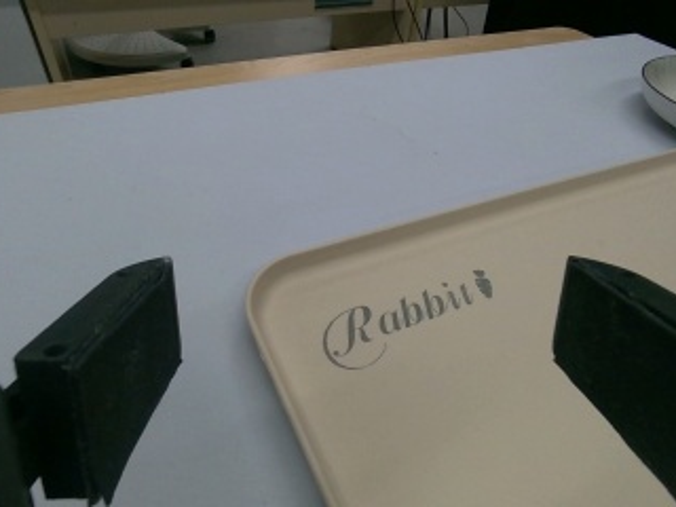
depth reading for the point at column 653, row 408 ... 0.076 m
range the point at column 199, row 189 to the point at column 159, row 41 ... 1.723 m
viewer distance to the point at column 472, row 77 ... 0.459 m
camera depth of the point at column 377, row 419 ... 0.189 m
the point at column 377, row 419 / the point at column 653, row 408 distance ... 0.126 m
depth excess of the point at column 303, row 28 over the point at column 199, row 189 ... 1.913 m
